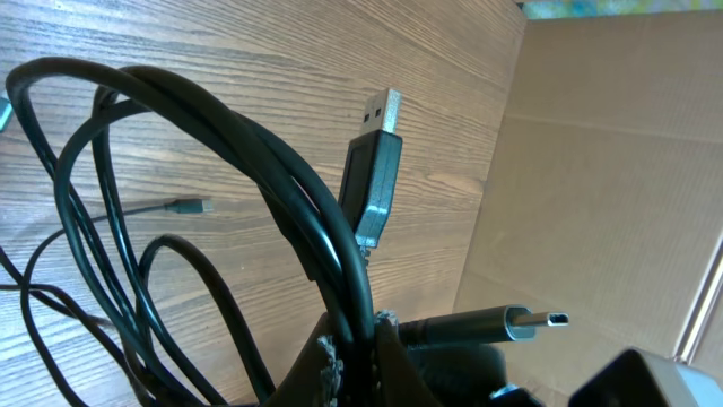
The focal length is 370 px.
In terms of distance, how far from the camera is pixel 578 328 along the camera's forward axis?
2.519 feet

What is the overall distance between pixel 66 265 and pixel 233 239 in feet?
0.528

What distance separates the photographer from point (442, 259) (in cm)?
84.5

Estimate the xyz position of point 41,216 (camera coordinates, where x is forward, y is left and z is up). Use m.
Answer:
(0.307, 0.273, -0.010)

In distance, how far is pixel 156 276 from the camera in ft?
1.281

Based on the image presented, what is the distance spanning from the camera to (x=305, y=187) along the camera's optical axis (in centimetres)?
8.4

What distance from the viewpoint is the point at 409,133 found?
0.635 metres

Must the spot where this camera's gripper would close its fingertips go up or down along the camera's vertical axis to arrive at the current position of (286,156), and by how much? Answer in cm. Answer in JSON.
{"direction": "up", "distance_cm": 4.5}

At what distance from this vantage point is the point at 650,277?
681 millimetres

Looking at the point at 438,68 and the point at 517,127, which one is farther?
the point at 517,127

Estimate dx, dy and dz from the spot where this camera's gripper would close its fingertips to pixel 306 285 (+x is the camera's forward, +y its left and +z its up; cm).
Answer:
(45.9, 8.4, -8.9)

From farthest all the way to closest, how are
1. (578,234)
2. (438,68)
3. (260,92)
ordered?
(578,234) → (438,68) → (260,92)

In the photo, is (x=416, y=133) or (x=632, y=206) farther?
(x=632, y=206)

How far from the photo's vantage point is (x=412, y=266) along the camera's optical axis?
76.2 centimetres

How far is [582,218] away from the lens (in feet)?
2.495

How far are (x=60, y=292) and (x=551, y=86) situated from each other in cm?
90.0

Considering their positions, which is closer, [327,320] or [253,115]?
[327,320]

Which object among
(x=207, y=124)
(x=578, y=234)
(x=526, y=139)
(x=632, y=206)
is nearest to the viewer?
(x=207, y=124)

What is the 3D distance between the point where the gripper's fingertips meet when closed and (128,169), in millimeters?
339

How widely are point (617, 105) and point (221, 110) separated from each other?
84.4 centimetres

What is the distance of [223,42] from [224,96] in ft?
0.177

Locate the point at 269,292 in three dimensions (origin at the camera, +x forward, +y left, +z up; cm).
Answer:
(50.7, 12.9, -12.2)

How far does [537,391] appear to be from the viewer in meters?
0.822

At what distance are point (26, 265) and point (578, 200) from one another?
870mm

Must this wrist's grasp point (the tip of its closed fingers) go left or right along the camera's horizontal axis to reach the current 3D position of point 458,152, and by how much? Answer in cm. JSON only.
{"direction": "right", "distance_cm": 20.0}

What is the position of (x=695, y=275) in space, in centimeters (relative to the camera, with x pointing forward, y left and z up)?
(63.5, -58.2, -12.5)

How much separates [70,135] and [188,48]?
0.425ft
